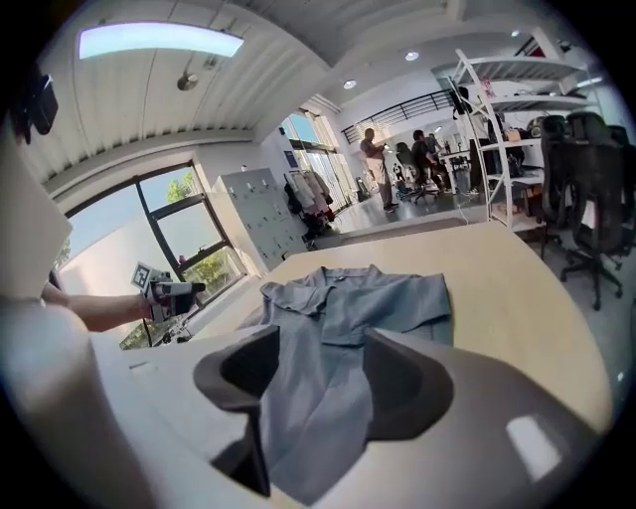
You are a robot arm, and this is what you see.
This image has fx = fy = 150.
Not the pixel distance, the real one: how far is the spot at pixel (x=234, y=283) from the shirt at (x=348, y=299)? about 247 centimeters
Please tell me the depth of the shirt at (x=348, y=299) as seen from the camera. about 29 centimeters
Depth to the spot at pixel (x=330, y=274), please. about 49 centimeters
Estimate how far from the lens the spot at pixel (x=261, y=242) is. about 199 centimeters
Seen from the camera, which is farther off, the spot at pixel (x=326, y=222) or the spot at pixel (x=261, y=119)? the spot at pixel (x=326, y=222)
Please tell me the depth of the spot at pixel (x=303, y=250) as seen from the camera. about 264 centimeters
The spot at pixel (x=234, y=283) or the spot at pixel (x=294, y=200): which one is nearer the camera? the spot at pixel (x=234, y=283)
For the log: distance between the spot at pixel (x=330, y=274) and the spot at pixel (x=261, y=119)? about 323 centimeters
